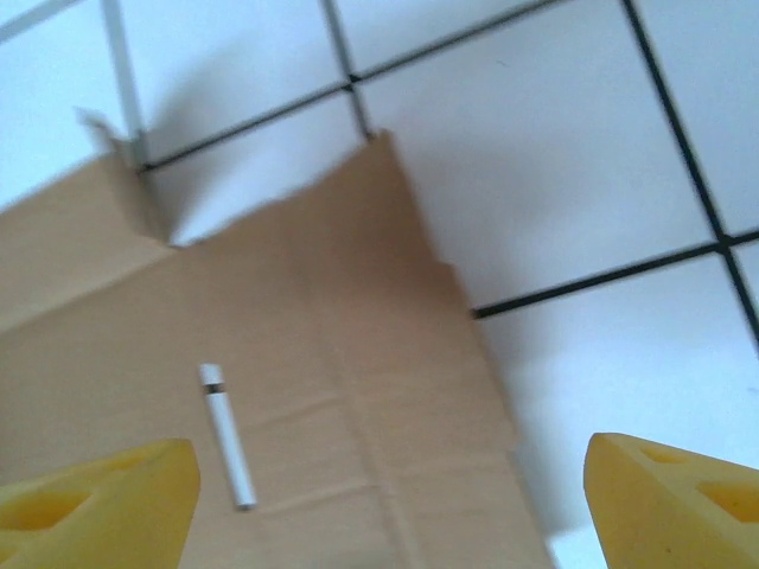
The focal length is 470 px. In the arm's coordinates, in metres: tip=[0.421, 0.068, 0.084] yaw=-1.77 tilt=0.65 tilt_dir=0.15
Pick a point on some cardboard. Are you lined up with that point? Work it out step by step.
Cardboard: pixel (377, 435)
Spot straight below the gripper: (442, 415)
Gap right in the picture ≈ -0.023 m
Gap up in the picture ≈ -0.008 m
Picture right, in the arm's axes = (cos(yaw), sin(yaw)) = (cos(-1.77), sin(-1.77)) = (-0.198, -0.980)
Picture up, in the arm's axes = (-sin(yaw), cos(yaw)) = (0.980, -0.198)
Move = gap right × picture right + gap up × picture up = -0.023 × (-0.198, -0.980) + (-0.008) × (0.980, -0.198) = (-0.003, 0.024) m
Goal = tip + move = (0.421, 0.068) + (-0.003, 0.024) = (0.418, 0.092) m
Length of the move = √((-0.003)² + 0.024²) = 0.024 m
Lined up (within 0.02 m)? 0.024 ≥ 0.02, so no
